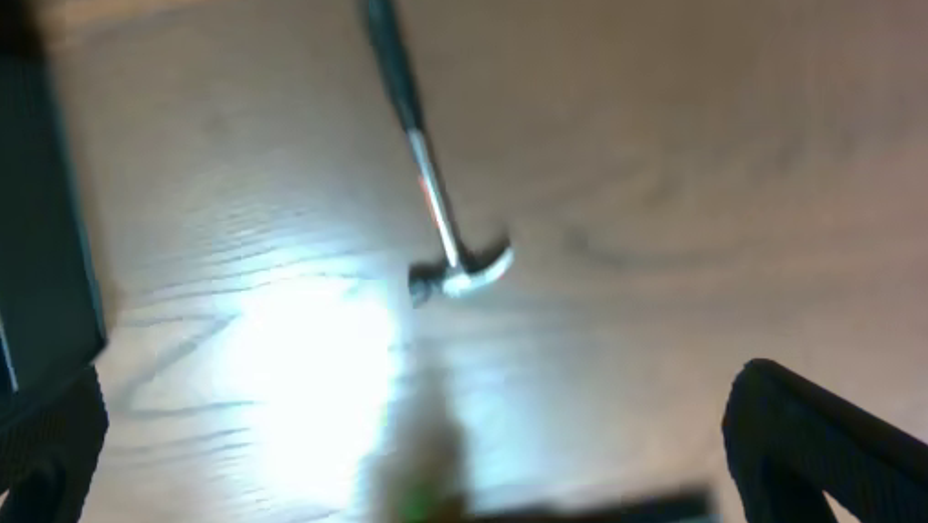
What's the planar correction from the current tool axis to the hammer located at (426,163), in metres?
0.024 metres to the right, 0.054 metres down

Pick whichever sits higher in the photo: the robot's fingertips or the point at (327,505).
the robot's fingertips

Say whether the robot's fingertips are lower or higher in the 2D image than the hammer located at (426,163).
lower

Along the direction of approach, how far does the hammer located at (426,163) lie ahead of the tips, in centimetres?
about 24.8 centimetres

